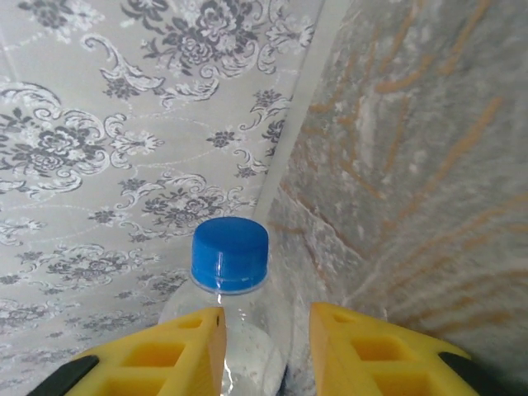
(1) Before grasping the blue-capped bottle @ (229, 255), what lateral and vertical alignment move is needed? [cm] Number only. Count right and down as positive.
Solution: [-1.2, -1.4]
(2) Compute the depth of the blue-capped bottle @ (229, 255) in camera coordinates. [cm] Number only.
Solution: 9.8
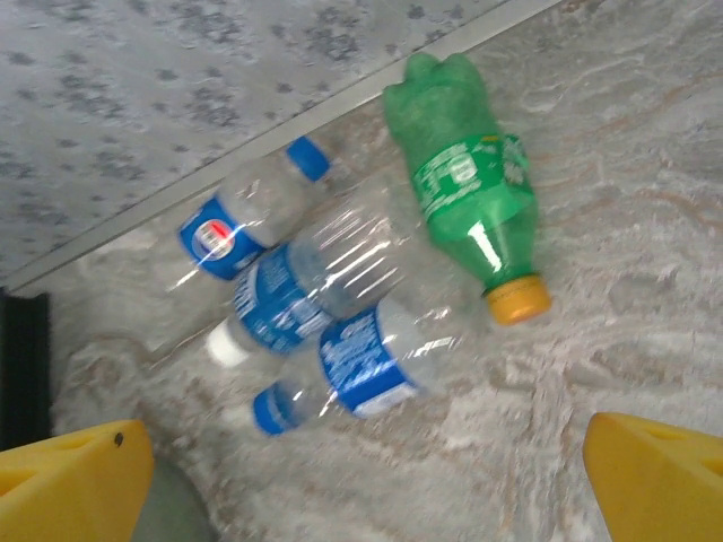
(3) Before grasping the green bottle @ (465, 189), what lateral and vertical alignment move is needed? [cm] Number only. Use signs: + is right and down.
Solution: [5.1, -1.5]
(4) Compute the depth of the green bottle @ (465, 189) in camera coordinates. [cm] Number only.
Solution: 22.0
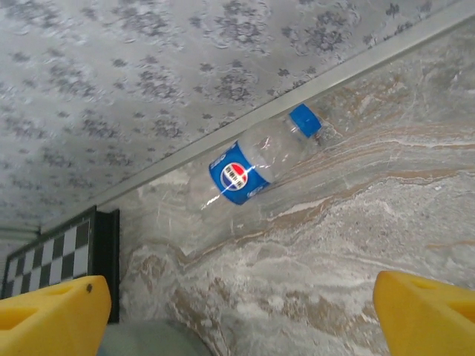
(5) Compute the depth of the blue-capped bottle @ (255, 159) in camera coordinates. [cm] Number only.
Solution: 27.0
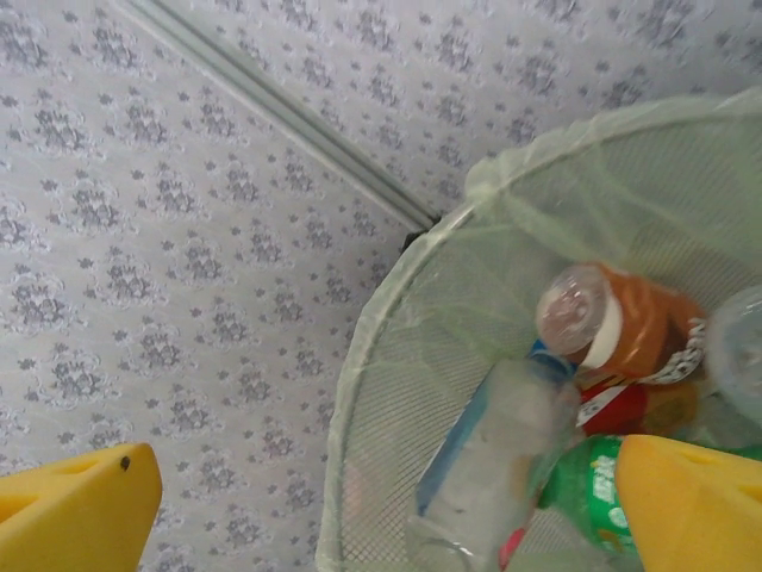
(6) Compute the depth of the bin @ (383, 312) in camera coordinates. [cm] Number only.
Solution: 26.4
